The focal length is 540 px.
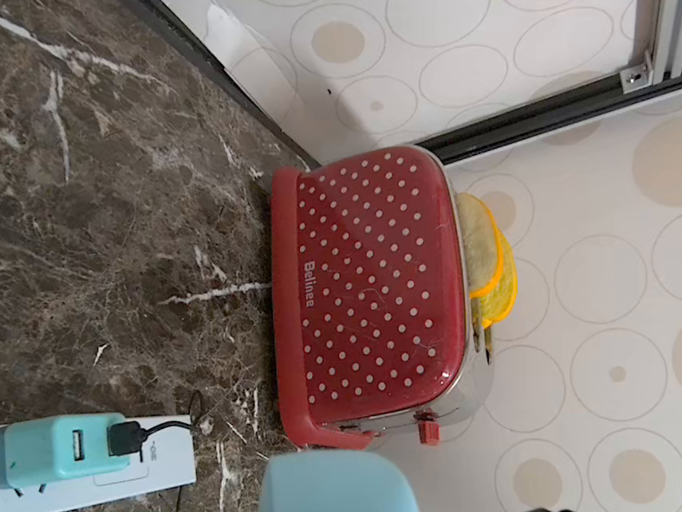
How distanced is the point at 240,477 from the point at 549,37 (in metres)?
0.541

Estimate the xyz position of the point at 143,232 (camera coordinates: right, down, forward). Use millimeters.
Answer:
(-148, -14, 411)

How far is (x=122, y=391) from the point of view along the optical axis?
352mm

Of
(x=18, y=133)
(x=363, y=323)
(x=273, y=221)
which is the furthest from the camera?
(x=273, y=221)

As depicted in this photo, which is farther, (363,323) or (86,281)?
(363,323)

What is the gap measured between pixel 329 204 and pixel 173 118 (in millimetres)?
158

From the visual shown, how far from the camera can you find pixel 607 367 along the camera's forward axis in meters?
0.631

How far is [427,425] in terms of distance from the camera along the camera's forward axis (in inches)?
19.62

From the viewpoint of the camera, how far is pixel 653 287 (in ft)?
2.078

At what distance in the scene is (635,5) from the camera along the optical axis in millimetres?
591

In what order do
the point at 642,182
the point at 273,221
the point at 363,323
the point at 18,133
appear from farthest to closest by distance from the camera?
1. the point at 642,182
2. the point at 273,221
3. the point at 363,323
4. the point at 18,133

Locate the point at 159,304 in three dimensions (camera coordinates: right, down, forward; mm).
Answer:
(-137, 37, 405)

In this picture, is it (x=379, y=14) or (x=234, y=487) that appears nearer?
(x=234, y=487)

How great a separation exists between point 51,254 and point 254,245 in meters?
0.233

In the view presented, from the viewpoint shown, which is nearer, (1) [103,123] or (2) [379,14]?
(1) [103,123]

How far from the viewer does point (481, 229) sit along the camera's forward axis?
0.505 meters

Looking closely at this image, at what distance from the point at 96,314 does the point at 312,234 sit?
0.238 m

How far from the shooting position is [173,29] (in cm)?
52.6

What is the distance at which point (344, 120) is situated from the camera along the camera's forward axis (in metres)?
0.748

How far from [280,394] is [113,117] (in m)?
0.255

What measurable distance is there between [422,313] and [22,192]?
30.4 centimetres

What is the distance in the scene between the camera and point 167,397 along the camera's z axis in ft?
1.272

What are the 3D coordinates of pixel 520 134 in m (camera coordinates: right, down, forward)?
(0.237, -0.144, 0.734)
